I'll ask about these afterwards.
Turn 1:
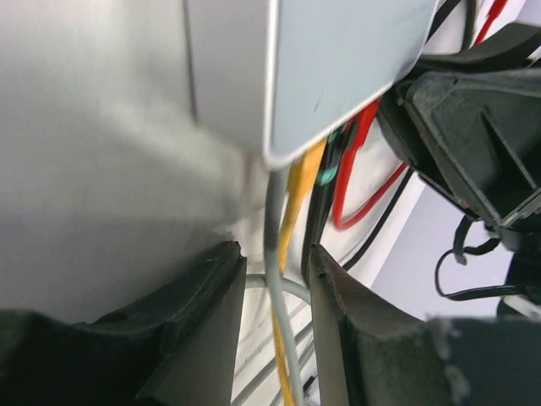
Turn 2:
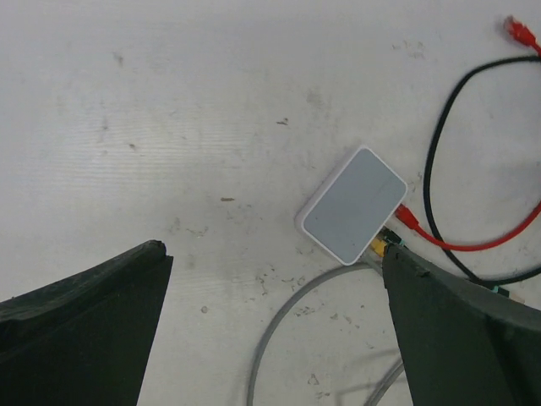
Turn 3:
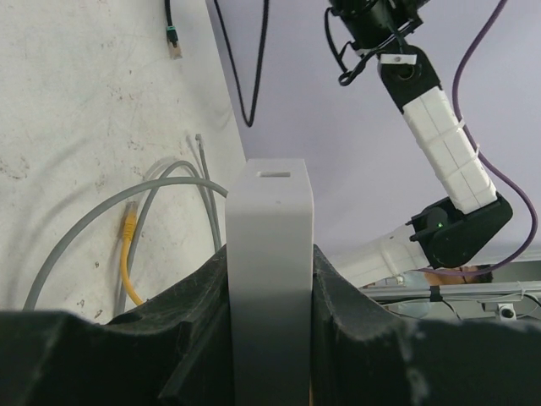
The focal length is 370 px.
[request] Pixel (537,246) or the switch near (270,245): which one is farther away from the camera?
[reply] pixel (537,246)
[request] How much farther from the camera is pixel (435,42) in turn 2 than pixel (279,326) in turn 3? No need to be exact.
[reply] 28 cm
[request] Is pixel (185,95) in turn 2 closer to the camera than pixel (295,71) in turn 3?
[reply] yes
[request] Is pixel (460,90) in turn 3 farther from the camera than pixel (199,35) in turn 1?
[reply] yes
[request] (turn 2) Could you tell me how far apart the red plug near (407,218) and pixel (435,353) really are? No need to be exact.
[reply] approximately 30 cm
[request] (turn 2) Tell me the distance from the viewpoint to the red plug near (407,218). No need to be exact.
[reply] approximately 37 cm
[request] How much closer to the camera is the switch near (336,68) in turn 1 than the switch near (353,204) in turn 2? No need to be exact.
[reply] 26 cm
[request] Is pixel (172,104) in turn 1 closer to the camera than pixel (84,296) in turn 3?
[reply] yes
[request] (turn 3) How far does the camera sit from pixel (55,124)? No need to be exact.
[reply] approximately 31 cm
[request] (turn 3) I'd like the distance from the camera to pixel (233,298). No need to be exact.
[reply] approximately 10 cm
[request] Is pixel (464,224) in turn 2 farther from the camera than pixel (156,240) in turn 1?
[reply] yes
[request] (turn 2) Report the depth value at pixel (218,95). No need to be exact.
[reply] approximately 34 cm
